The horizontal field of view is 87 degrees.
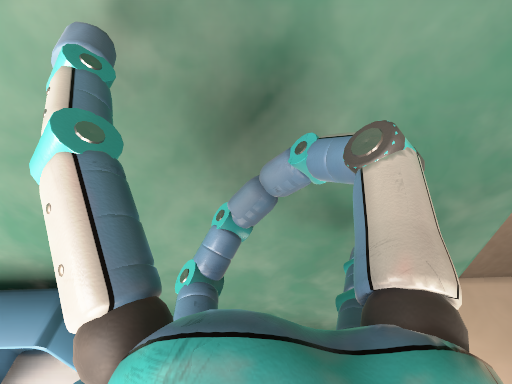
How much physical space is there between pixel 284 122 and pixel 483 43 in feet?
0.286

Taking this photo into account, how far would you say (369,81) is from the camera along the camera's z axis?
4.79 inches

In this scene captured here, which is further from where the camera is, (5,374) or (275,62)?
(5,374)

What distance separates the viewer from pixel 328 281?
0.231 metres

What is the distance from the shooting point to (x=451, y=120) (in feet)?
0.441

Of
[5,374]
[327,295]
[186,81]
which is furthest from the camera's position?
[5,374]

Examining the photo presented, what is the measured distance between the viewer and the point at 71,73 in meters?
0.067

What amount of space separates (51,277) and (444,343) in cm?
27.2

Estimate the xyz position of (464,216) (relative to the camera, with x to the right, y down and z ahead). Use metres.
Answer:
(0.138, 0.016, 0.180)

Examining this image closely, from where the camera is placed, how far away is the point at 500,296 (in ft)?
4.963

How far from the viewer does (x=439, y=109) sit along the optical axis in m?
0.131

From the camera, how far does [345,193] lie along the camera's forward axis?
165 mm

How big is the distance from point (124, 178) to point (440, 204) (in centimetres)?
18.5

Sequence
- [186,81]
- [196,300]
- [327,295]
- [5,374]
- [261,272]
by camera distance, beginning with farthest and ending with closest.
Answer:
1. [5,374]
2. [327,295]
3. [261,272]
4. [186,81]
5. [196,300]

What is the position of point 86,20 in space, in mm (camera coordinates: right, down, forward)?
(-66, -67, 105)

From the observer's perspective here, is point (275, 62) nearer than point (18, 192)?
Yes

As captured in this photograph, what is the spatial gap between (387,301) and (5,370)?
1.298 feet

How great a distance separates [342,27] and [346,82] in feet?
0.073

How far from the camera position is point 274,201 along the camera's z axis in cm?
11.0

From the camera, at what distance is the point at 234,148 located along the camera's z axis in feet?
0.471

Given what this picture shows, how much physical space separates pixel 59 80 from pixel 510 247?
195.4 centimetres

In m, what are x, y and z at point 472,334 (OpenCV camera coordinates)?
(1.096, 0.721, 1.372)
